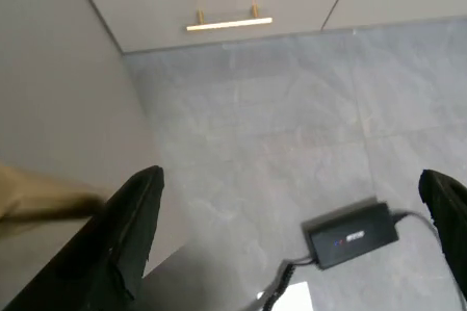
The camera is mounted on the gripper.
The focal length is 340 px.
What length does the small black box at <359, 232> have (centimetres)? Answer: Approx. 20.3 centimetres.
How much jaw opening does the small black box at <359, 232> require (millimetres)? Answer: Approx. 97 millimetres.
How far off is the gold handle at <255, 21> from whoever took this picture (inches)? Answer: Approx. 24.4 inches.
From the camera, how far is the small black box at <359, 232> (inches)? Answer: Approx. 30.1 inches.
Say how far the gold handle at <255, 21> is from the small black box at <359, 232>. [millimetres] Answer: Approx. 487 millimetres.
